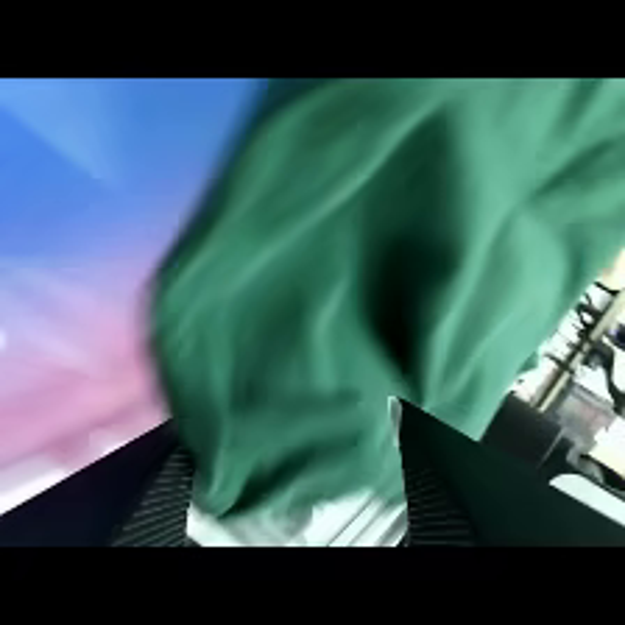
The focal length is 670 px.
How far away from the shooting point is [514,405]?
0.727 metres

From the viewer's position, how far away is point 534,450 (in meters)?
0.700

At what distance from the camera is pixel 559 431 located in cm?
70.5
